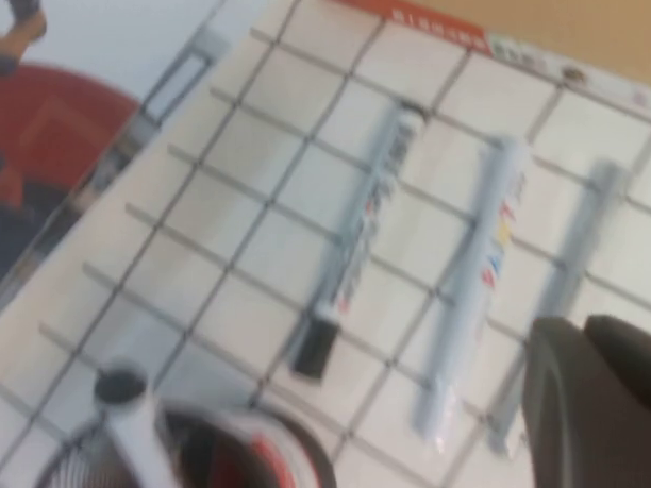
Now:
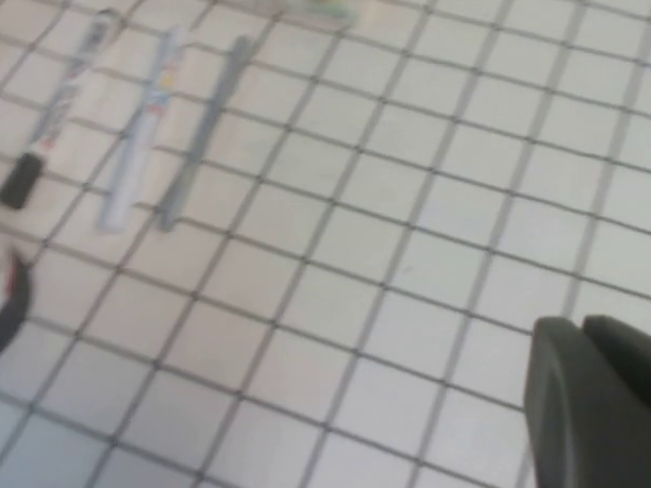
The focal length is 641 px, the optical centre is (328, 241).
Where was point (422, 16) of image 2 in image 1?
out of view
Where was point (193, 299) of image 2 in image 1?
out of view
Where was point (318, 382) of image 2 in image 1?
out of view
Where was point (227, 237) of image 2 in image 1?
hidden
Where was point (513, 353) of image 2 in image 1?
out of view
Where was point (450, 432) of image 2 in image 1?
out of view
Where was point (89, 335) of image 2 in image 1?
out of view
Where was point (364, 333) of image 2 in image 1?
out of view
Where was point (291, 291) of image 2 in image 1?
out of view
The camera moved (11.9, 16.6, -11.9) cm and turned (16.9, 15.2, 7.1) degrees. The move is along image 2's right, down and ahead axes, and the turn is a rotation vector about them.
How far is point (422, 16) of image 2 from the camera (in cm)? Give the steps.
Match in image 1: out of view, so can't triangulate
Depth ≈ 45.0 cm
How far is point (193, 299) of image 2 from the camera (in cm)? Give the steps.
Match in image 1: out of view, so can't triangulate
Depth ≈ 35.5 cm
